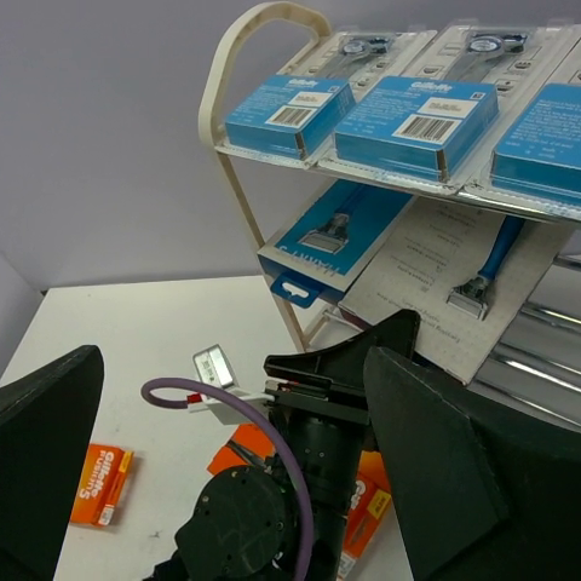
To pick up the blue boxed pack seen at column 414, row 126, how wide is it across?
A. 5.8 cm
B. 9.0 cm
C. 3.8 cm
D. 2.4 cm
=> B
